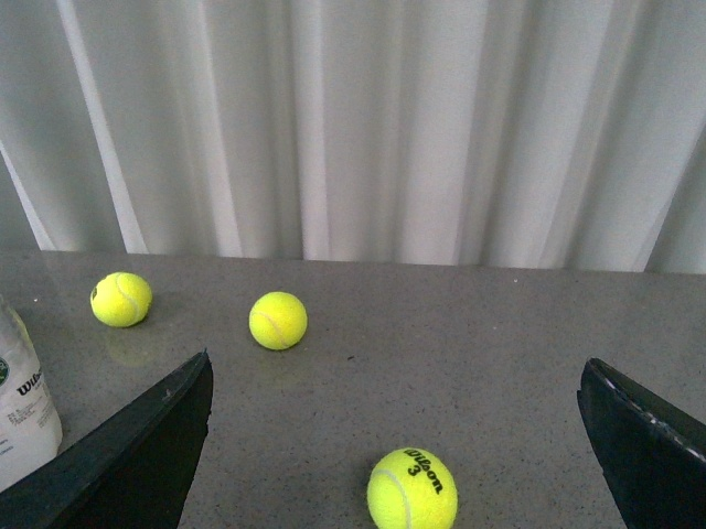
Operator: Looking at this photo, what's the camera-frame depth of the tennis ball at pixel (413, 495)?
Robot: 30.7 cm
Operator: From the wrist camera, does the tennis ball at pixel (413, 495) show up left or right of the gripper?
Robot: Right
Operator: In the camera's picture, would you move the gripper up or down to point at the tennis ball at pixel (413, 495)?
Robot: Down
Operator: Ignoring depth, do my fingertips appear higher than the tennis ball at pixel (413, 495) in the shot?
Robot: Yes
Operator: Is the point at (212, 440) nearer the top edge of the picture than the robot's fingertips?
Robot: No
